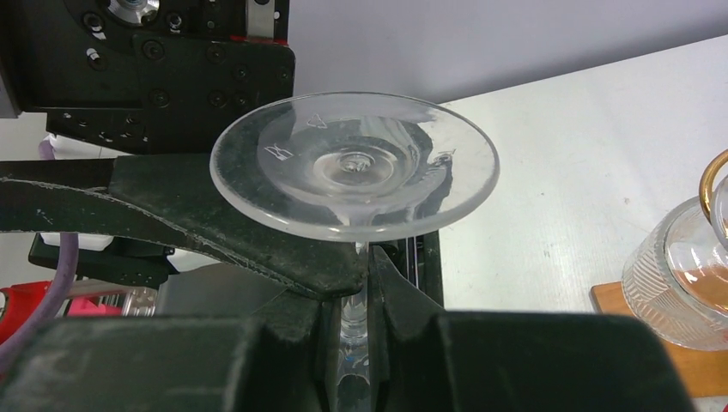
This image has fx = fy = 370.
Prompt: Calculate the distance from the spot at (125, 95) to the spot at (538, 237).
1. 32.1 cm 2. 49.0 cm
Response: 2.

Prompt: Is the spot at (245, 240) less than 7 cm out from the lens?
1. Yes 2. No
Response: 2.

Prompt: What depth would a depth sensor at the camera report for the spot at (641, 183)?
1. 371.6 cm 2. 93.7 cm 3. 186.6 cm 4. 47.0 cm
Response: 4.

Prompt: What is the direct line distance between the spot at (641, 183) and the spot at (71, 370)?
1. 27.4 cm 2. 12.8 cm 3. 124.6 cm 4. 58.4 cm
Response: 4.

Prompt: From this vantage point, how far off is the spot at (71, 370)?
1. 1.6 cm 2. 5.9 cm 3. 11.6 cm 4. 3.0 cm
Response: 4.

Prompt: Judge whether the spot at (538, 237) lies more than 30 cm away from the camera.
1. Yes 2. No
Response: 1.

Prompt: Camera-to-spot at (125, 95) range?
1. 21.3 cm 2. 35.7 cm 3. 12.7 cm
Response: 3.

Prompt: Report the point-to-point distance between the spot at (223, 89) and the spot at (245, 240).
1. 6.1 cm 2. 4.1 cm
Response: 1.

